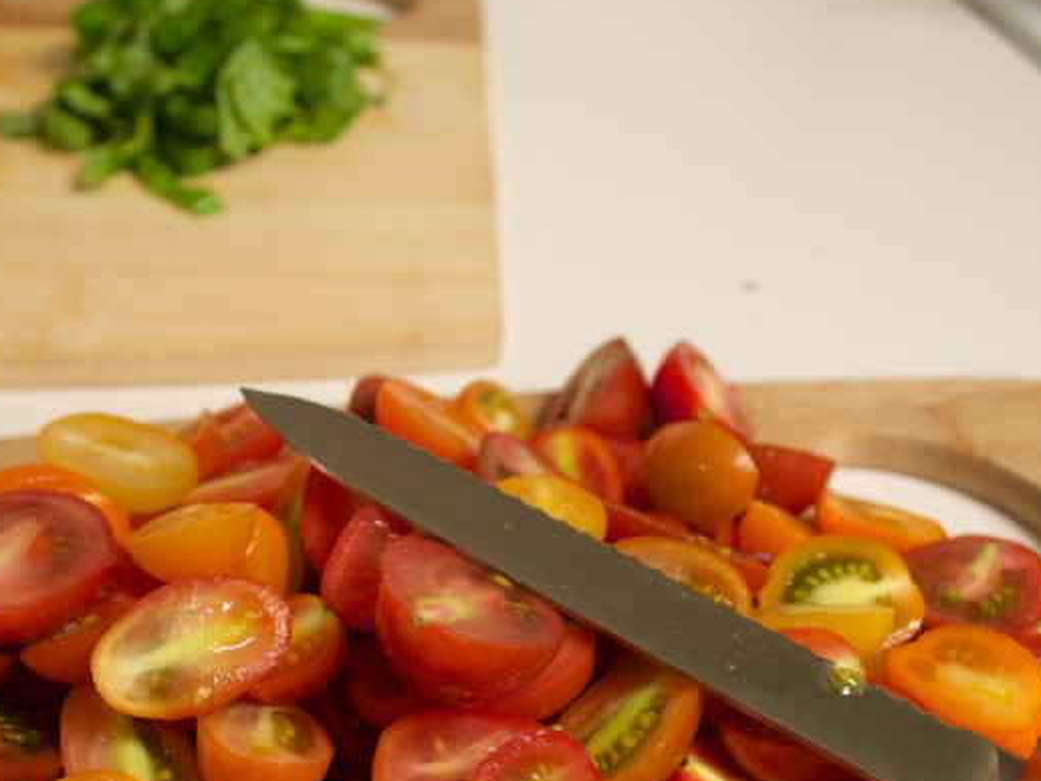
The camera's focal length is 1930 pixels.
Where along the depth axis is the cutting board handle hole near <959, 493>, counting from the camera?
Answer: 15.3 inches
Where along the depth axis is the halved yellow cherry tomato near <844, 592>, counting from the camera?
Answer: 12.5 inches
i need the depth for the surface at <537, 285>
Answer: 18.6 inches
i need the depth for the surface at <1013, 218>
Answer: 19.9 inches
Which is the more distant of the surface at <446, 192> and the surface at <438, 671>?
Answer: the surface at <446, 192>
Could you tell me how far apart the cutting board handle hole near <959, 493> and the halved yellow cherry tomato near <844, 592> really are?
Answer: 3.4 inches
